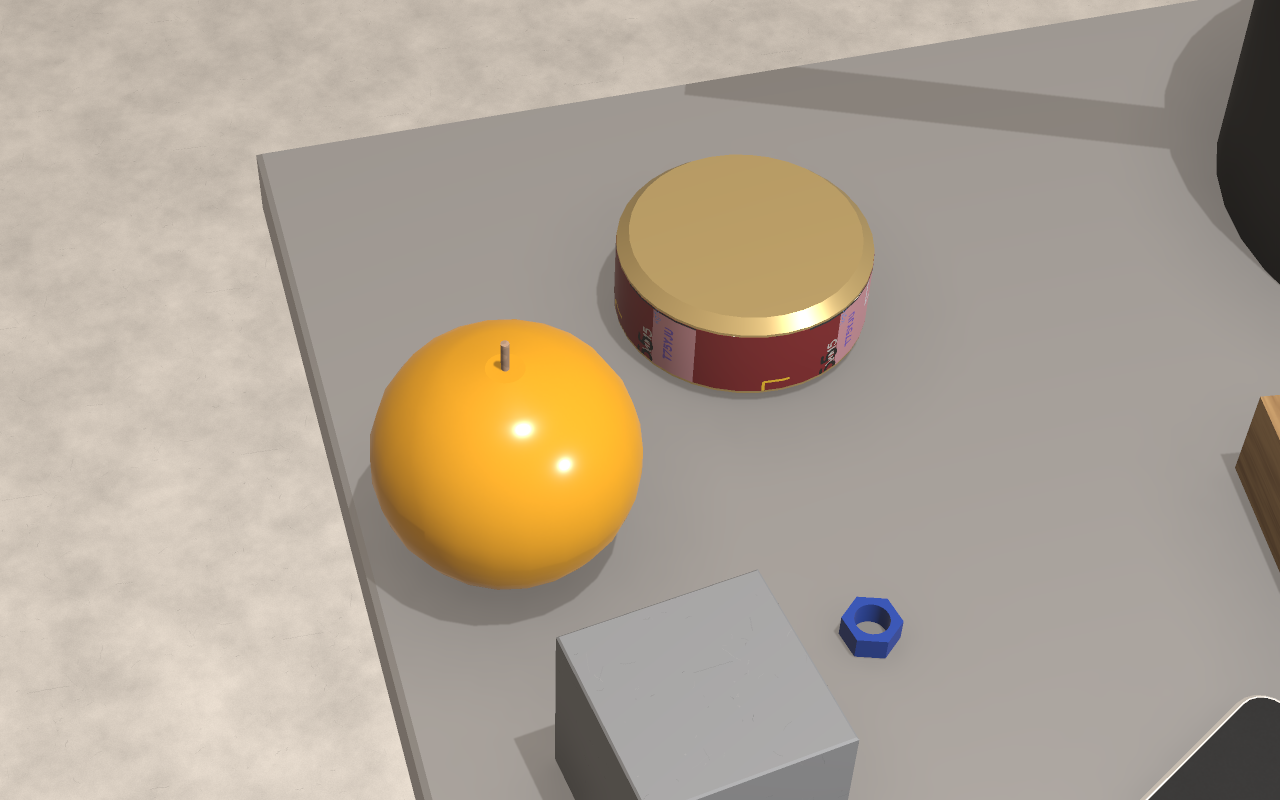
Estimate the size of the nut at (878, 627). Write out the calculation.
Physical span ≈ 1.8 cm
Opposite edges: (840, 625), (901, 629)
Span in pixels = sqrt((901 - 840)^2 + (629 - 625)^2) = 61 px
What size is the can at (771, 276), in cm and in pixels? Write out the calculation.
Physical span ≈ 8.3 cm
Opposite edges: (615, 257), (869, 289)
Span in pixels = sqrt((869 - 615)^2 + (289 - 257)^2) = 256 px
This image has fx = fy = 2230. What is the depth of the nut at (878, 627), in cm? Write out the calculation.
Depth = focal length * physical span / span in pixels = 2230 * 1.8 / 61 = 65.8 cm
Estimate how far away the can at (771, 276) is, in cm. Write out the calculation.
Depth = focal length * physical span / span in pixels = 2230 * 8.3 / 256 = 72.3 cm
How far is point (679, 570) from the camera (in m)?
0.682
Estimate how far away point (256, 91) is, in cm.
224.3
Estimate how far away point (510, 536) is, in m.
0.629
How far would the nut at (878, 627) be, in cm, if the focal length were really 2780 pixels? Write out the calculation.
Depth = focal length * physical span / span in pixels = 2780 * 1.8 / 61 = 82.0 cm
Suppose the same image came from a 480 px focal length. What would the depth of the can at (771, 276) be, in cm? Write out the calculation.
Depth = focal length * physical span / span in pixels = 480 * 8.3 / 256 = 15.6 cm
